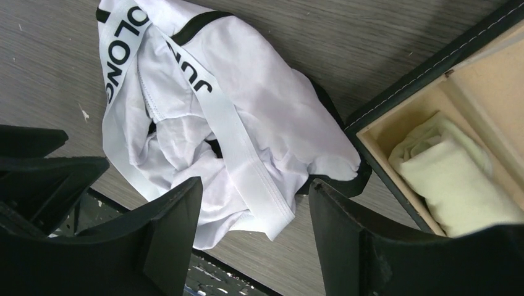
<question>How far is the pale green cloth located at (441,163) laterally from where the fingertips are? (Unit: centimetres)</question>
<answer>Right by 11.1 cm.</answer>
